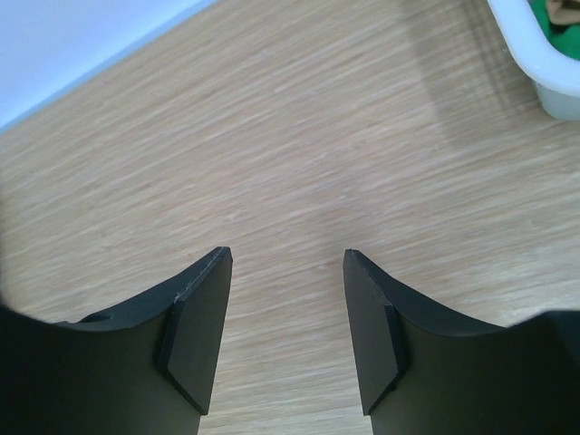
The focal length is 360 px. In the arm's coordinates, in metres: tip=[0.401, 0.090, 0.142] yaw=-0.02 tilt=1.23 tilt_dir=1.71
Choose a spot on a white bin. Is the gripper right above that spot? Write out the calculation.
White bin: pixel (555, 72)
Spot straight below the gripper: (360, 292)
Offset right in the image: about 0.114 m
Offset up in the image: about 0.072 m
Image right, in the arm's axes = (cos(yaw), sin(yaw)) = (cos(-0.02), sin(-0.02)) = (1.000, -0.020)
Image up, in the arm's axes = (-sin(yaw), cos(yaw)) = (0.020, 1.000)
Move = offset right * image right + offset up * image up = 0.114 * (1.000, -0.020) + 0.072 * (0.020, 1.000) = (0.115, 0.070) m
Goal = tip + move = (0.401, 0.090) + (0.115, 0.070) = (0.516, 0.160) m
Distance to move = sqrt(0.115^2 + 0.070^2) = 0.135 m
Lined up (within 0.02 m)? 0.135 >= 0.02, so no
